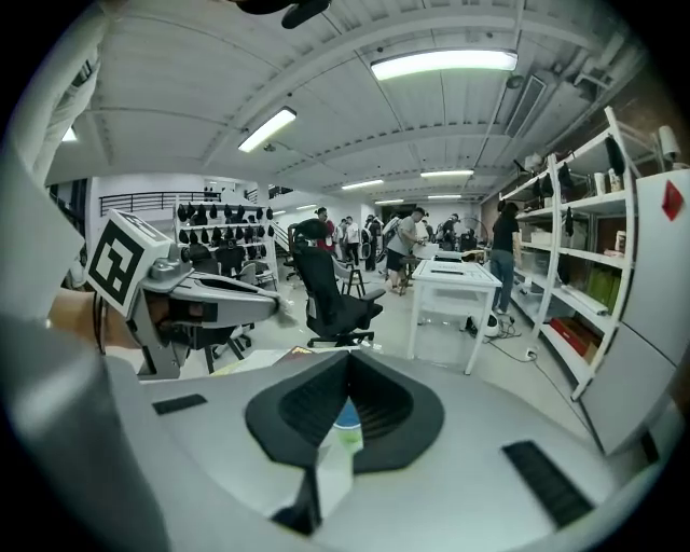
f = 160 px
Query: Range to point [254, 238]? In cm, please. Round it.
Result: 326 cm
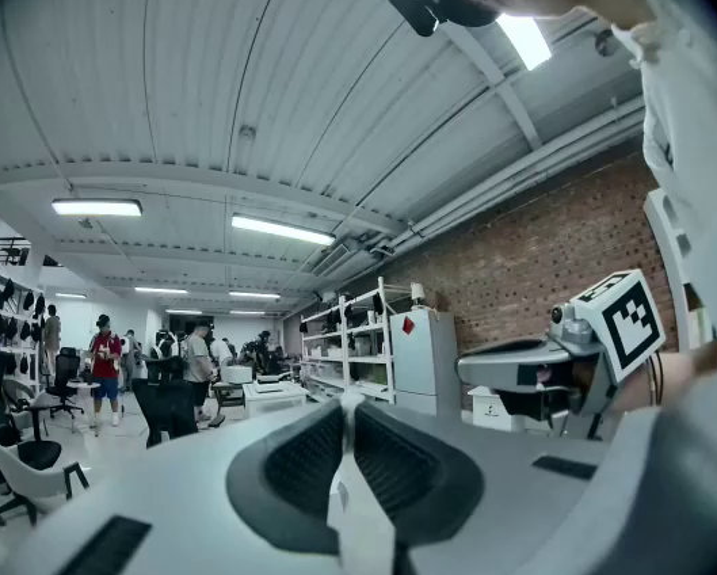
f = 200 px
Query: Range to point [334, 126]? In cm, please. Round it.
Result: 147 cm
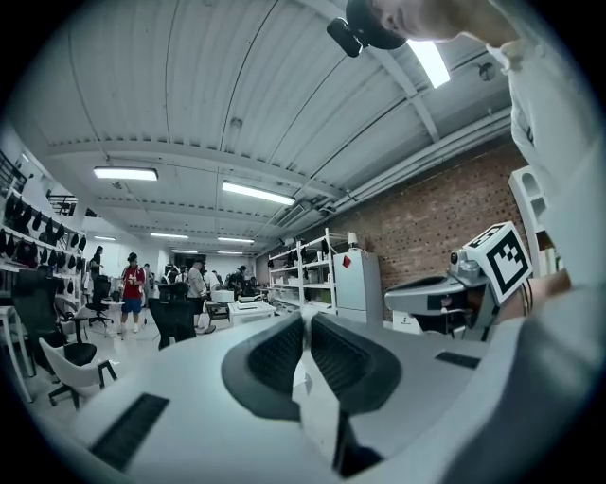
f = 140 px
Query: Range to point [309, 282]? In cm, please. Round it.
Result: 323 cm
